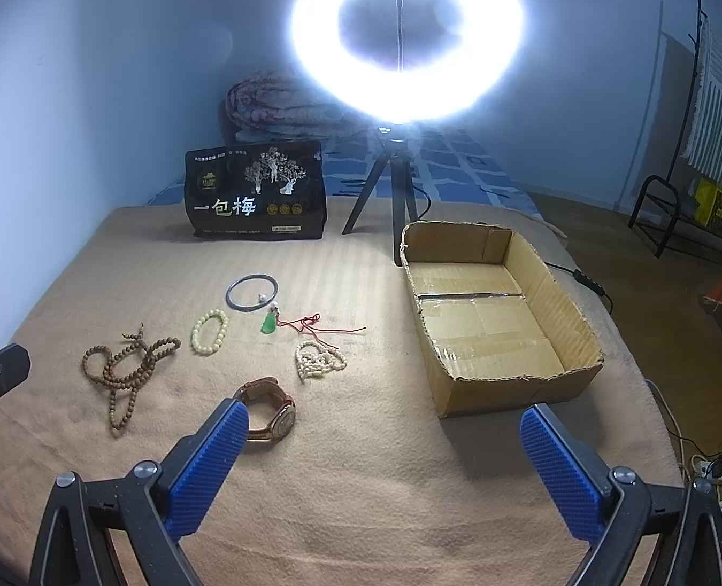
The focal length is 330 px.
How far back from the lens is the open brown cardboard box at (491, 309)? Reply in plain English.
Its depth is about 38.4 cm.
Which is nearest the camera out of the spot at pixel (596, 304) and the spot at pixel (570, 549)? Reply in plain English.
It's the spot at pixel (570, 549).
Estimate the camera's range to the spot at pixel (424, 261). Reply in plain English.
The depth is 45.8 cm.
